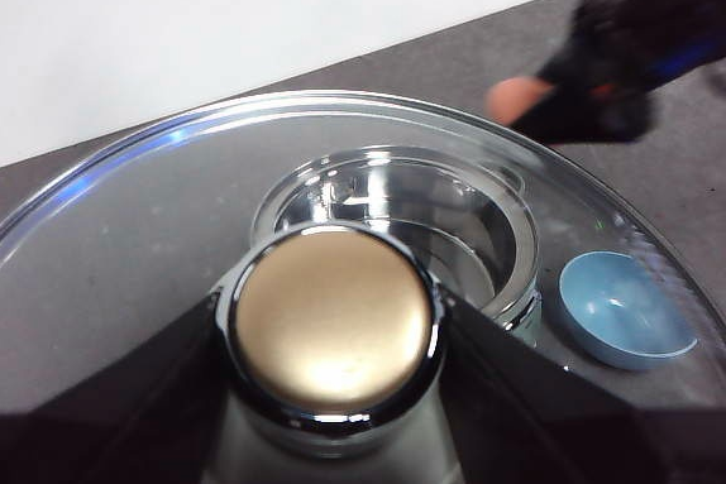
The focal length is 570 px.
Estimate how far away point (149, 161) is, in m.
0.201
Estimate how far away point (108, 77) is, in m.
0.821
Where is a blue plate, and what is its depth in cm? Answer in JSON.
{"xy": [620, 316], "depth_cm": 53.4}
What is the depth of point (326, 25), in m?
0.936
